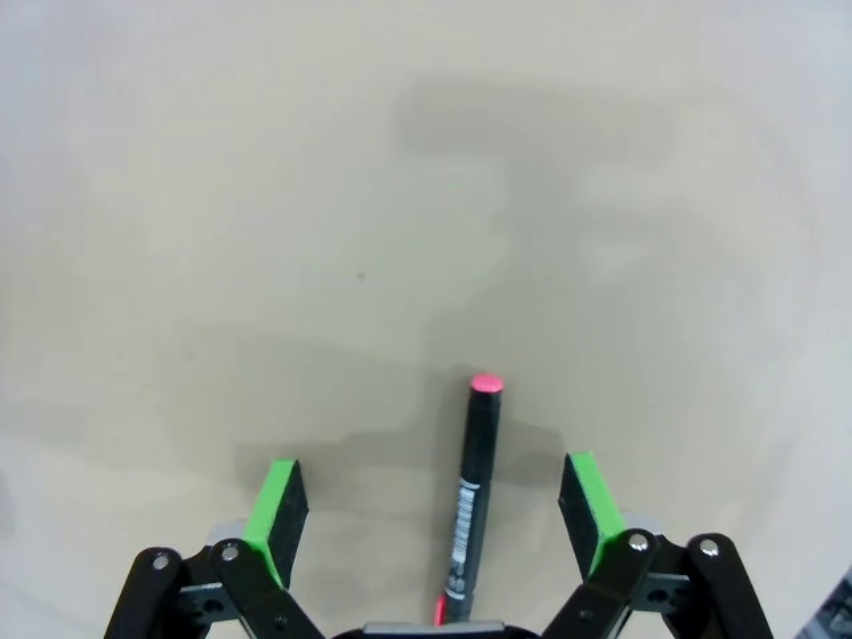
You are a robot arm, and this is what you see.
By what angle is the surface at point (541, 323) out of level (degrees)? ~0°
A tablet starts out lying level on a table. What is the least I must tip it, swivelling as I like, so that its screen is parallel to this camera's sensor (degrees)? ~16°
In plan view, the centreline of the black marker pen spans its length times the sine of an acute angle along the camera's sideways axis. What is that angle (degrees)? ~9°
